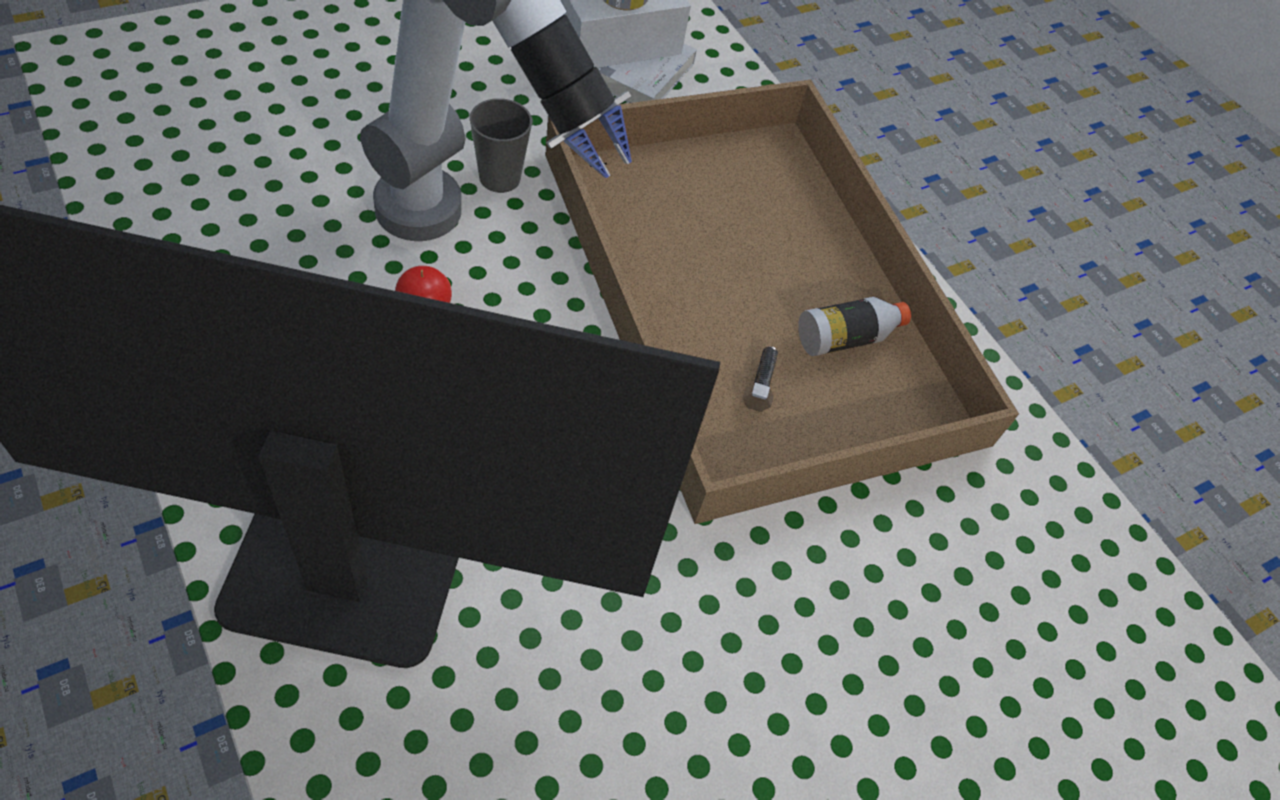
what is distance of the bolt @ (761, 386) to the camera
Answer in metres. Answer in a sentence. The image puts the bolt @ (761, 386) at a depth of 1.22 meters.
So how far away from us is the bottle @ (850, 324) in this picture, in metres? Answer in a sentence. The image puts the bottle @ (850, 324) at a depth of 1.26 meters.
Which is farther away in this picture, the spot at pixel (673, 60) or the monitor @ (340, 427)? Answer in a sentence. Measured from the camera, the farther of the spot at pixel (673, 60) and the monitor @ (340, 427) is the spot at pixel (673, 60).
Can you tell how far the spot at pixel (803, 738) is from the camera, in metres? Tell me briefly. The depth of the spot at pixel (803, 738) is 1.02 meters.
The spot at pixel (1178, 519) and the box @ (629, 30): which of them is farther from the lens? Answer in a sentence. For the spot at pixel (1178, 519) versus the box @ (629, 30), the deeper object is the spot at pixel (1178, 519).
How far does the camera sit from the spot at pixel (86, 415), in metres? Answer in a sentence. The spot at pixel (86, 415) lies at roughly 0.86 meters from the camera.
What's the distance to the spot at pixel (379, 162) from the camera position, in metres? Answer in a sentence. The spot at pixel (379, 162) is at a depth of 1.24 meters.
